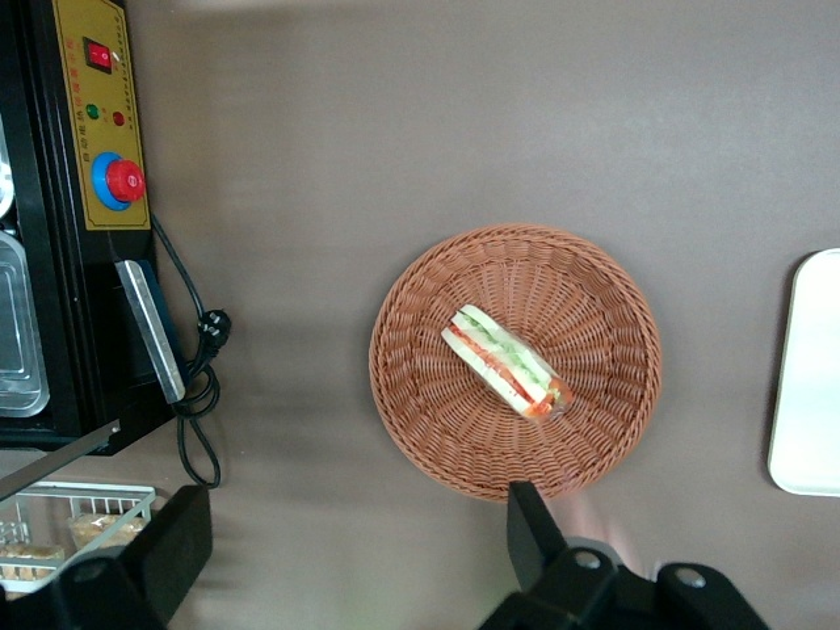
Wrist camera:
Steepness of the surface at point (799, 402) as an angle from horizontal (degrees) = 1 degree
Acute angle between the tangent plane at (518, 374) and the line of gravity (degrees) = 41 degrees
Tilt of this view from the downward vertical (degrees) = 13 degrees
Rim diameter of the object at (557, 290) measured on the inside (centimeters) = 27.3 cm
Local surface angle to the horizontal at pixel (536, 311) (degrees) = 3 degrees
